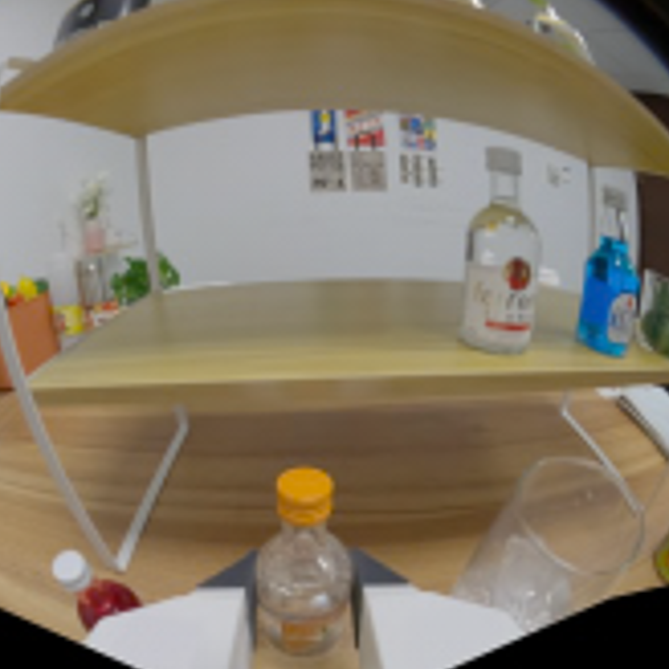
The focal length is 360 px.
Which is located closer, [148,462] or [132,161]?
[148,462]

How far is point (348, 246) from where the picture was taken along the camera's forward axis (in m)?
1.905

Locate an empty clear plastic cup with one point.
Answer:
(552, 540)

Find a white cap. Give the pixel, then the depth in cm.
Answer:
(67,569), 9.3 cm

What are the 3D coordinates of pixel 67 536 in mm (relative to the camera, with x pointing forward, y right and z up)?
(199, -223, -165)

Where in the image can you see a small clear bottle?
[303,573]

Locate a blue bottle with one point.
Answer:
(609, 299)

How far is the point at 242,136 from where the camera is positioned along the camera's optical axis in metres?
1.663

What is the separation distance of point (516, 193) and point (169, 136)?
80.97 inches

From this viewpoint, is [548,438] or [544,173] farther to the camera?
[544,173]

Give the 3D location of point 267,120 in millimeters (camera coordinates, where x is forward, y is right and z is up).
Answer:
(1644, -319, 1172)

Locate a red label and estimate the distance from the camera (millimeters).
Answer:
(520, 271), 140 millimeters

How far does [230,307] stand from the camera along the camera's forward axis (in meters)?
0.236

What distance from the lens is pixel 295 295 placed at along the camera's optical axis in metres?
0.262

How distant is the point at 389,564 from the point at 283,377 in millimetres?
172

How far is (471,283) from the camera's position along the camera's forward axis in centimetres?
15.7

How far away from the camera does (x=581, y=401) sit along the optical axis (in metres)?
0.416

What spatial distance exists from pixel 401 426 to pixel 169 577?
27.6cm

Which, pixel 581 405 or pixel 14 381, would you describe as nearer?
pixel 14 381

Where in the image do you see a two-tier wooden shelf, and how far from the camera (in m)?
(328, 361), 0.149 m

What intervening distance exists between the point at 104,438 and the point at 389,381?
0.367 metres

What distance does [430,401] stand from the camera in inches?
16.82

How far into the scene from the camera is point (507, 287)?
5.65 inches
